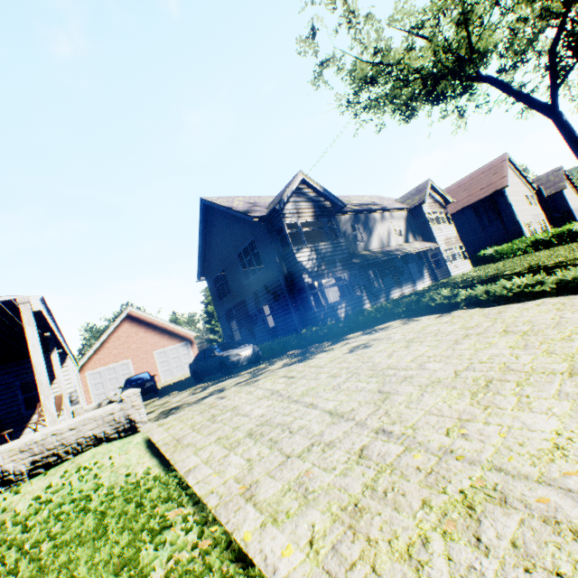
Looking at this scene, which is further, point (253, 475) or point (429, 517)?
point (253, 475)

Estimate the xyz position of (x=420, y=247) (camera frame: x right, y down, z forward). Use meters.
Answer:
(10.14, -3.17, 22.30)

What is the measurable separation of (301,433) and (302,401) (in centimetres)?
132

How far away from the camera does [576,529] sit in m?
1.87

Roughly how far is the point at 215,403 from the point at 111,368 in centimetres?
2374

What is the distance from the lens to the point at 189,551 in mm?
2768

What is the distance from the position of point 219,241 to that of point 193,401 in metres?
13.9

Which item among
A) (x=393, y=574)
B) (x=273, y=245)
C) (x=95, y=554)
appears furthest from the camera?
(x=273, y=245)

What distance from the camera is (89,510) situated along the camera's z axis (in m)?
4.00

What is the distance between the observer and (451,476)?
8.62 ft

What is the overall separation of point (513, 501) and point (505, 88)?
823 inches

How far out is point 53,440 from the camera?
21.1ft

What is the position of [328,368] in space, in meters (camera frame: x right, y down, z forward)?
(1.03, 2.06, 7.54)

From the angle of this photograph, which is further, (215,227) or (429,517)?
(215,227)

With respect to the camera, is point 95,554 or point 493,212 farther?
point 493,212

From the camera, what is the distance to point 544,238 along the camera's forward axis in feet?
84.0

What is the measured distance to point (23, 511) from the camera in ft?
15.7

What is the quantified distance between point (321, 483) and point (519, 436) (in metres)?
2.05

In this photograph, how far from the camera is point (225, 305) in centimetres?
2219

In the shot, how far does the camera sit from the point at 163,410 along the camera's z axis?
9.37 meters

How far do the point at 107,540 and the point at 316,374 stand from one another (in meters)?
4.90

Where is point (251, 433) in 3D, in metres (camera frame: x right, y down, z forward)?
(-0.62, 2.41, 4.80)

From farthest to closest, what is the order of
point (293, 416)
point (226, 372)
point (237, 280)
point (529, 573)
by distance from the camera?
point (237, 280), point (226, 372), point (293, 416), point (529, 573)
